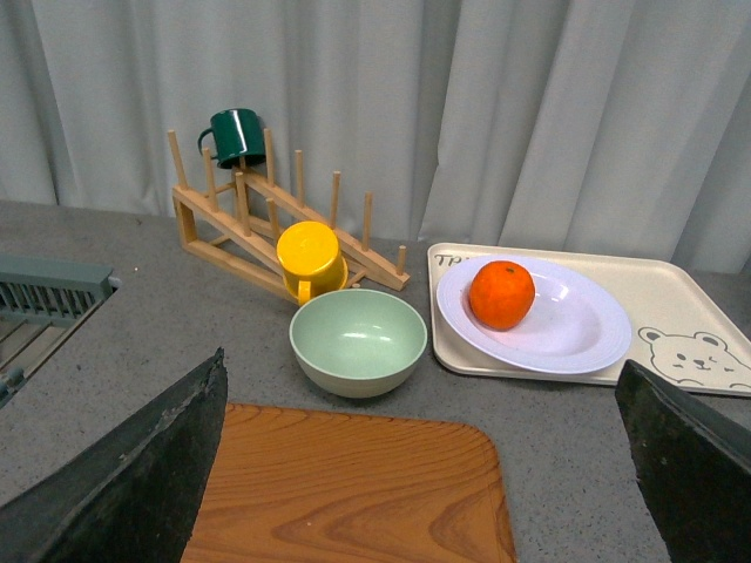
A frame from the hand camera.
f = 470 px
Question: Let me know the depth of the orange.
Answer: 52.3 centimetres

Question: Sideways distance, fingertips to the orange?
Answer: right 13.1 centimetres

